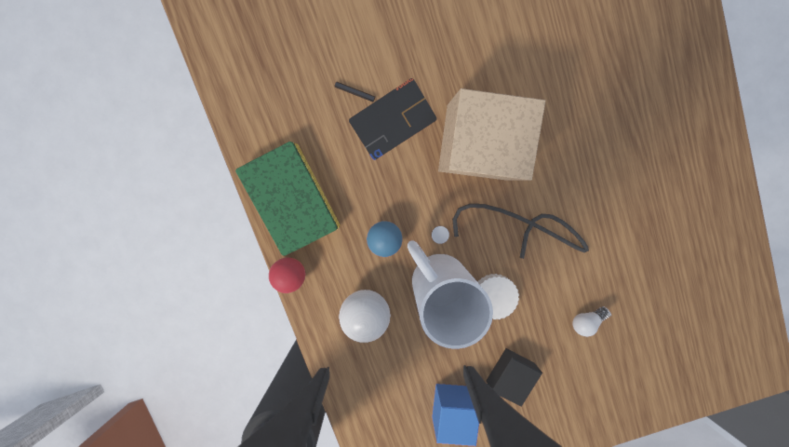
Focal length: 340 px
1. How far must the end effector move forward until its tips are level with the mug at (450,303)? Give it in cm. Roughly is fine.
27 centimeters
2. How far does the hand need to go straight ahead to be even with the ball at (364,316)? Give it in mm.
218 millimeters
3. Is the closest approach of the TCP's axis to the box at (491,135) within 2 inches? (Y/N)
N
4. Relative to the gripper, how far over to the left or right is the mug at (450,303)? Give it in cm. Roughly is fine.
right: 7 centimeters
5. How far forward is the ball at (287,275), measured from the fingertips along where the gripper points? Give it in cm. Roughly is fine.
23 centimeters
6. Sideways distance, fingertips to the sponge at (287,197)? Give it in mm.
left: 115 millimeters
